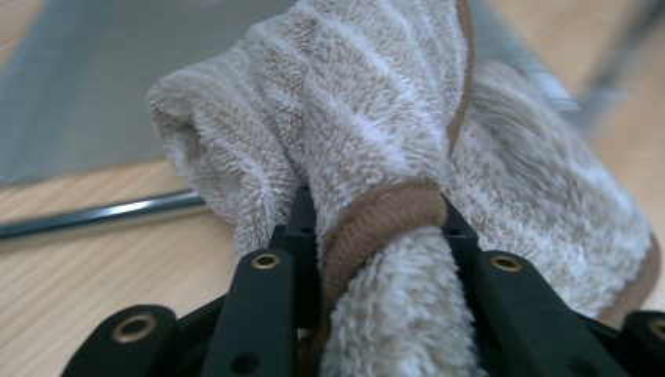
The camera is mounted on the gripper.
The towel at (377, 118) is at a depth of 8.4 centimetres.
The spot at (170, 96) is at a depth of 11.5 centimetres.
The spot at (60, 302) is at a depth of 12.0 centimetres.
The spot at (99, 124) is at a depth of 17.1 centimetres.
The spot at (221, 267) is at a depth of 12.1 centimetres.
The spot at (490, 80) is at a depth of 13.5 centimetres.
